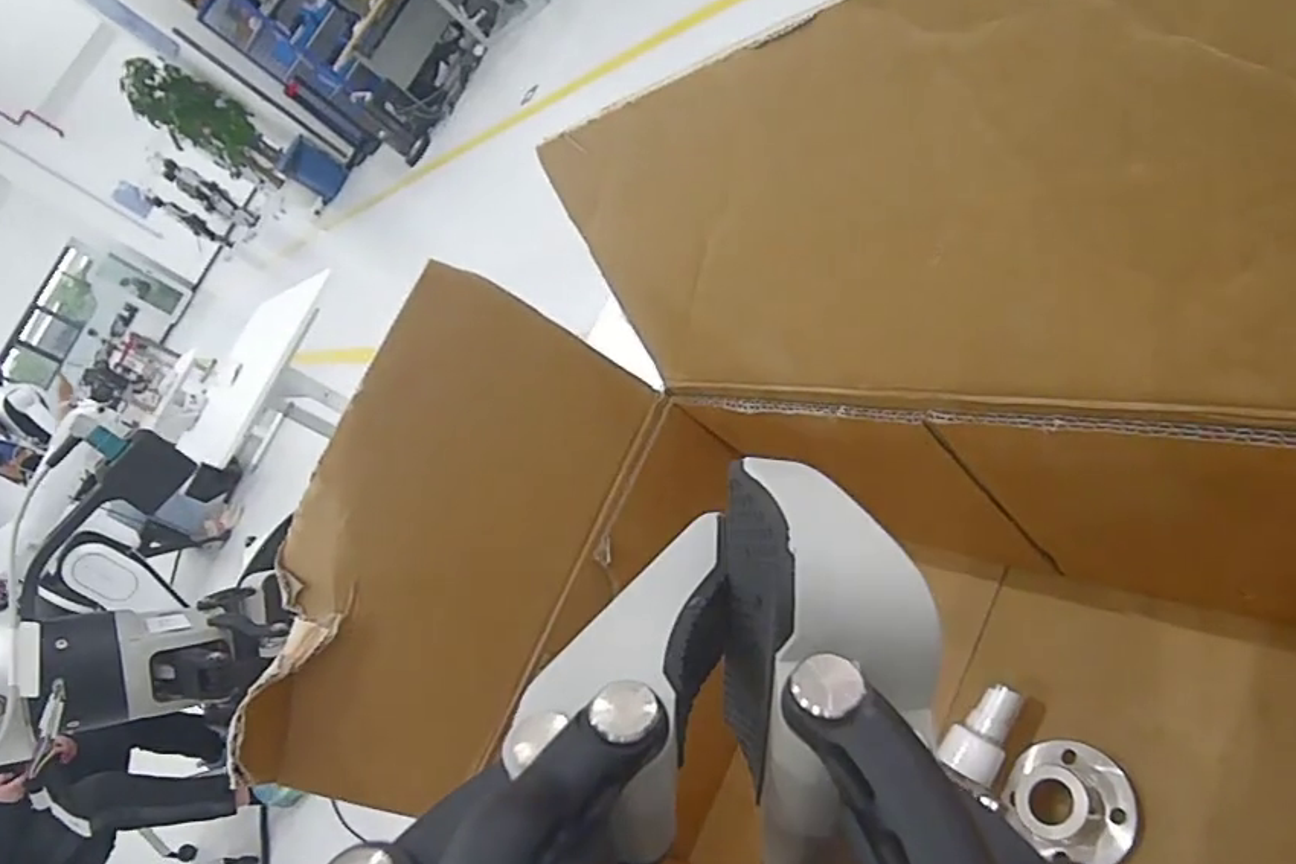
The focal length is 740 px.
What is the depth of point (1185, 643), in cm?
31.1
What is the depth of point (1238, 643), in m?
0.30
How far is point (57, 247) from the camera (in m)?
5.19
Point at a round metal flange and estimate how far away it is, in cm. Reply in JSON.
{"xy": [1071, 800], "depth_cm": 31.0}
